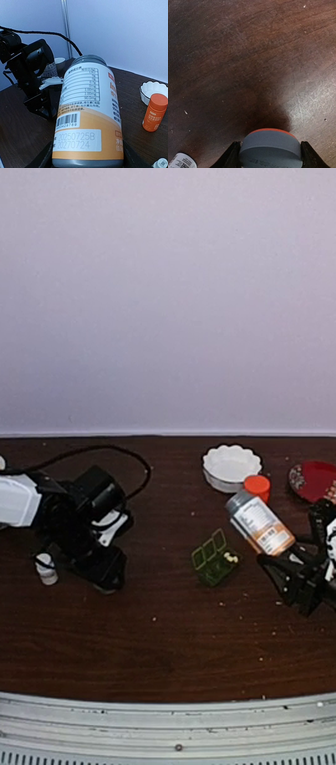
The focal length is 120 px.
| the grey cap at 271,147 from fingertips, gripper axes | Right by 0.000 m; up by 0.024 m; back by 0.016 m. |
